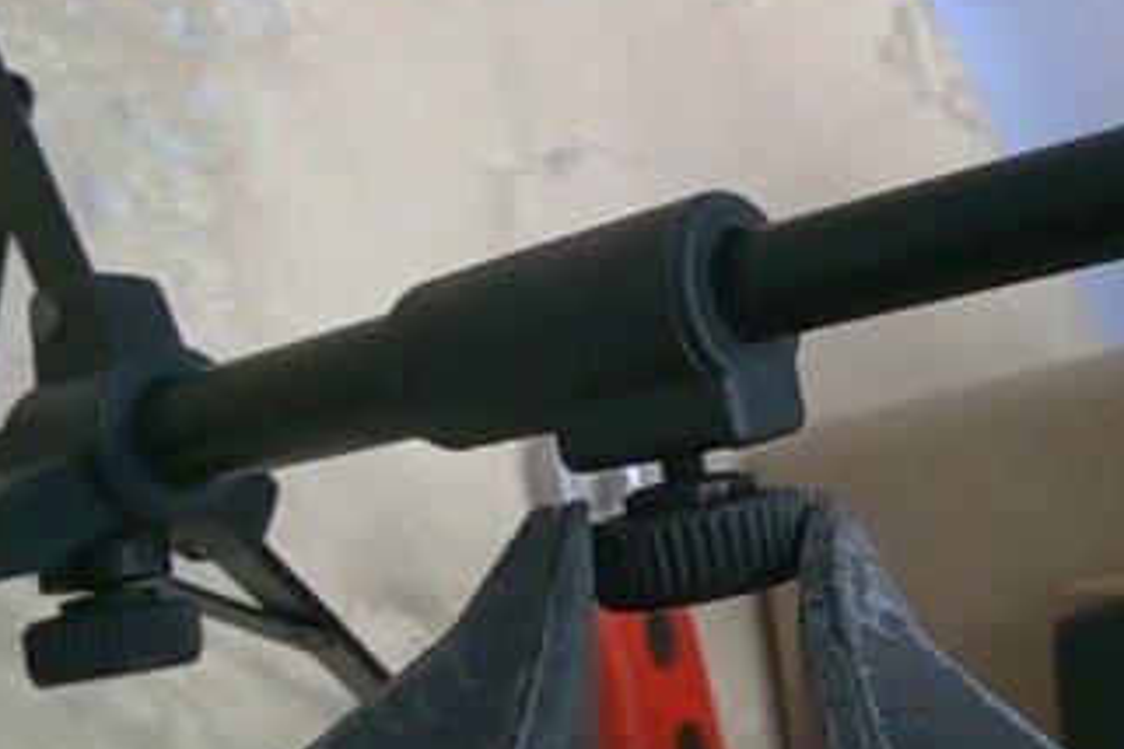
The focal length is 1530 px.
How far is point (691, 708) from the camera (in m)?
0.352
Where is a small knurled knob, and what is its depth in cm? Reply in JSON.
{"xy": [705, 533], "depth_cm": 13.4}
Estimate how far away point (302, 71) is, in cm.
31.2
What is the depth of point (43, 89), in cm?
26.2
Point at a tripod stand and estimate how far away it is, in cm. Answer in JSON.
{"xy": [600, 327], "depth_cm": 13.7}
